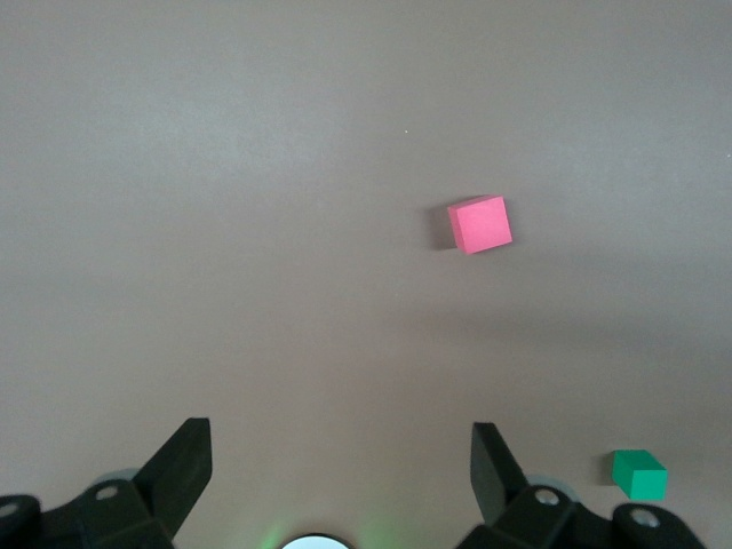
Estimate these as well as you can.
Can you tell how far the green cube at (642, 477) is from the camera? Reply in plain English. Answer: About 632 mm.
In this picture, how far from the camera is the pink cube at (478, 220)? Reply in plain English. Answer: Somewhere near 549 mm.
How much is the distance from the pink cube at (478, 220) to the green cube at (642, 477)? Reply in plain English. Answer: Approximately 449 mm.
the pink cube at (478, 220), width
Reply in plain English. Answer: About 68 mm across.
